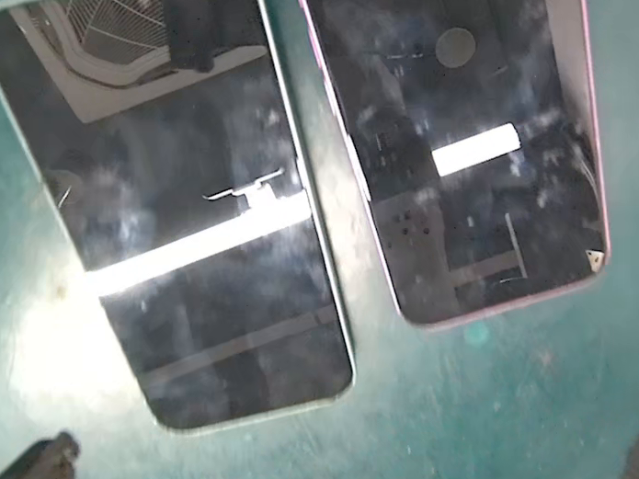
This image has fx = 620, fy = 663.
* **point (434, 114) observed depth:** 17 cm.
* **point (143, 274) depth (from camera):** 20 cm.
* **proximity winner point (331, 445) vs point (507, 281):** Point (507, 281).
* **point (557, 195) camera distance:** 19 cm.
